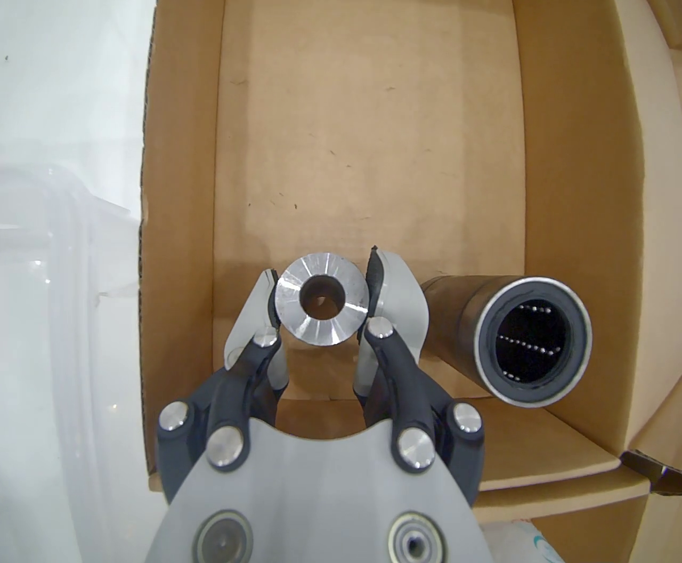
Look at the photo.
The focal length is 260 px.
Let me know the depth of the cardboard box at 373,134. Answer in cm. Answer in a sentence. The z-distance from the camera to the cardboard box at 373,134 is 16 centimetres.
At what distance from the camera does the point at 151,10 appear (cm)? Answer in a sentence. The estimated depth of the point at 151,10 from the camera is 16 centimetres.
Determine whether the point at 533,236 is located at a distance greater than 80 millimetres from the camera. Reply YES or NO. YES
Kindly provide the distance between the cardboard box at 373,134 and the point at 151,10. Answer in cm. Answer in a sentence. distance from the cardboard box at 373,134 to the point at 151,10 is roughly 17 centimetres
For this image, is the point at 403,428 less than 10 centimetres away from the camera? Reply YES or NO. YES
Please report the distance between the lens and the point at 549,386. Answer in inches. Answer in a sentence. The camera is separated from the point at 549,386 by 4 inches.
